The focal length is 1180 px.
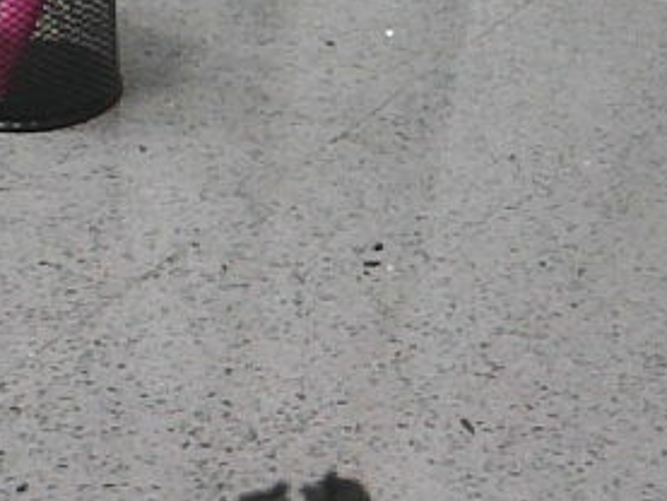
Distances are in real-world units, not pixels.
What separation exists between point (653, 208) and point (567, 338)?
99 mm

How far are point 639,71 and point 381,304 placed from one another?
237mm

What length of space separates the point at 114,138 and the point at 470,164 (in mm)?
146

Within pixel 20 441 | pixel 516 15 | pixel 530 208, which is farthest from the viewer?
pixel 516 15

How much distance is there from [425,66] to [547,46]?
0.069m

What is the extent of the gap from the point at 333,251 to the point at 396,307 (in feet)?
0.125

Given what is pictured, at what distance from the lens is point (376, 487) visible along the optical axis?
328 mm

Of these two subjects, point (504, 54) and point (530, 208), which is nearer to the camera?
point (530, 208)

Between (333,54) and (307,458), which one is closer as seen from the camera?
(307,458)

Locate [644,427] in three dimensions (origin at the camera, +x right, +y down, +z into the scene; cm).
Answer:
(9.4, 5.3, 35.9)

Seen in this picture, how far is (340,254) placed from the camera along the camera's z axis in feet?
1.385

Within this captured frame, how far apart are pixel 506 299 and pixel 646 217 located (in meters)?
0.086

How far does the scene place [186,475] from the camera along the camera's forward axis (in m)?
0.325

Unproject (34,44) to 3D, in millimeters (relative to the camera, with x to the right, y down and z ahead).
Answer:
(-118, -81, 465)

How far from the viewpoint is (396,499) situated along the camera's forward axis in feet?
1.067

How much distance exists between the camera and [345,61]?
55.4 centimetres

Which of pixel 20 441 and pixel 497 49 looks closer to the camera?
pixel 20 441

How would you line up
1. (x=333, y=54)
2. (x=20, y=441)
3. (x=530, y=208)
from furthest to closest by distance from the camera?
(x=333, y=54) > (x=530, y=208) > (x=20, y=441)

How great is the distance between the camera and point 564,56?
57.4 cm

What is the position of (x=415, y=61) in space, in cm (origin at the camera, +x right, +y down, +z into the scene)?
(3.9, -9.0, 56.0)

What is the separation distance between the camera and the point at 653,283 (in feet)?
1.387

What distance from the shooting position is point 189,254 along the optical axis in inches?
16.31

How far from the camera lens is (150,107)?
0.501 m
